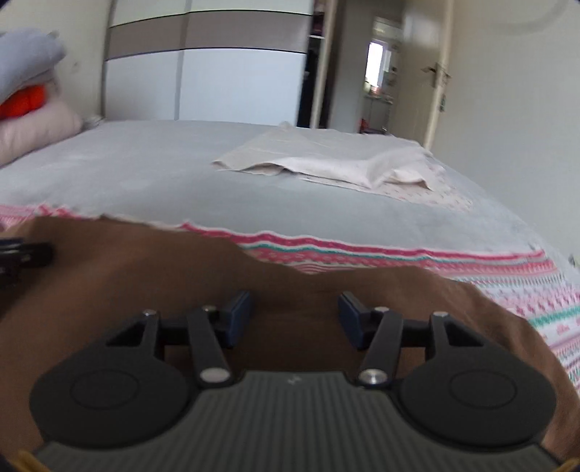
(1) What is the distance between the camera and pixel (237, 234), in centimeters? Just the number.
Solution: 31.4
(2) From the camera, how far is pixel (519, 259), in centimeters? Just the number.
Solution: 35.7
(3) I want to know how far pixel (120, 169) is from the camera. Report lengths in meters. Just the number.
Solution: 0.477
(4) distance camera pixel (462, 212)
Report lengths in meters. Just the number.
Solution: 0.498
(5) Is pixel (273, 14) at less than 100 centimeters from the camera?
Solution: no
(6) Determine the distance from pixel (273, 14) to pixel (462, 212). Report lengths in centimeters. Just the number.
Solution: 180.0
